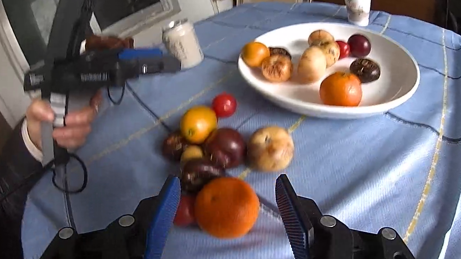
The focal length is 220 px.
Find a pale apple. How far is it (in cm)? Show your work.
Pixel: (270, 147)
Endpoints: (247, 148), (294, 148)
Span in pixels = 294 - 247 = 47 px
Physical span ≈ 4.1 cm
Depth = focal length · physical span / span in pixels = 220 · 4.1 / 47 = 19.2 cm
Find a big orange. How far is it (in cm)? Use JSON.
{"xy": [226, 207], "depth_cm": 13.6}
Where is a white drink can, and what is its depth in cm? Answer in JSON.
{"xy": [182, 43], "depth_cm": 36.9}
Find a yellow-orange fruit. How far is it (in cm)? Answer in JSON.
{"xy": [197, 124], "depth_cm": 20.2}
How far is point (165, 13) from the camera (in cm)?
135.0
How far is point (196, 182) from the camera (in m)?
0.169
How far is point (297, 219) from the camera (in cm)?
8.0
